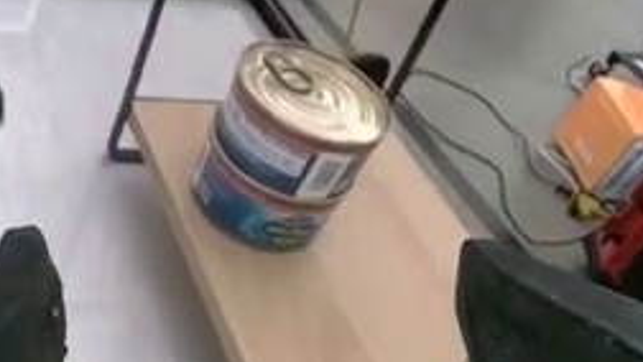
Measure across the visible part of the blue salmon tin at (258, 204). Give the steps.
Physical span ≈ 7.2 cm
Edges: (197, 169), (312, 236)
Span in pixels = √((312 − 197)² + (236 − 169)²) = 133 px
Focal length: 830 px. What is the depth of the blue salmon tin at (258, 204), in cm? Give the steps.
Depth = focal length × physical span ÷ span in pixels = 830 × 7.2 ÷ 133 = 44.9 cm
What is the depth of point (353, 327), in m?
0.428
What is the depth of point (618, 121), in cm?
253.8
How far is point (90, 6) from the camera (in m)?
0.671
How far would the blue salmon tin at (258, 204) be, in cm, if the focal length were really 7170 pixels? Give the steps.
Depth = focal length × physical span ÷ span in pixels = 7170 × 7.2 ÷ 133 = 388.2 cm
